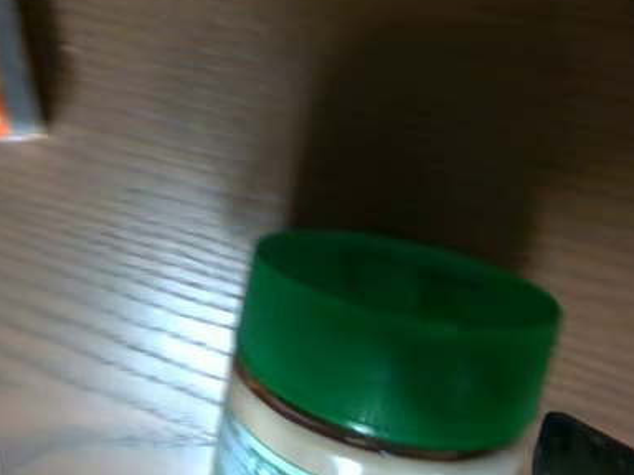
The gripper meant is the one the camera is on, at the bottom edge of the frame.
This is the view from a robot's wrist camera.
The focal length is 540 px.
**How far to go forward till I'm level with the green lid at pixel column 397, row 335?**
9 millimetres

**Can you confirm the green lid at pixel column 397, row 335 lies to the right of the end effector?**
yep

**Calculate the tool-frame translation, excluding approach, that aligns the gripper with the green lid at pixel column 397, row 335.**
25 millimetres to the right; 21 millimetres up

